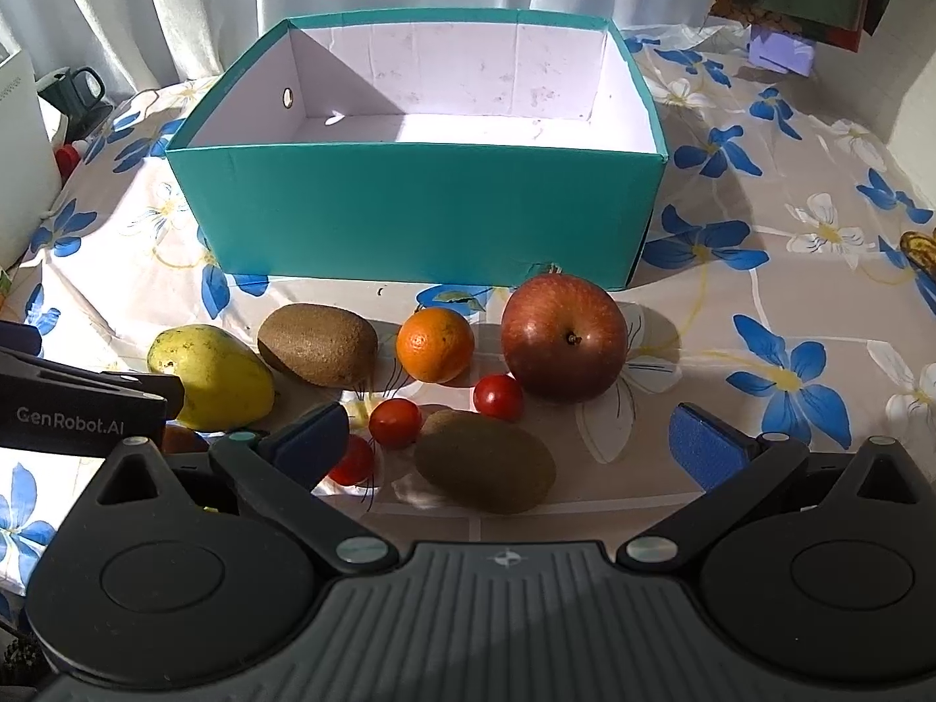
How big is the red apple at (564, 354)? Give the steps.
True span: about 6.5 cm
Edge pixels: (564, 273), (564, 403)
Apparent span = 403 - 273 = 130 px
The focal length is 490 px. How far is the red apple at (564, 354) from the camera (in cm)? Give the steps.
Depth = focal length * true span / apparent span = 490 * 6.5 / 130 = 24.5 cm
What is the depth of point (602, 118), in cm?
40.4
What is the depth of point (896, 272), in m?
0.346
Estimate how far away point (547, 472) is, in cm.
21.5
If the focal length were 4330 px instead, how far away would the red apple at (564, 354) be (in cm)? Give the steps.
Depth = focal length * true span / apparent span = 4330 * 6.5 / 130 = 216.5 cm
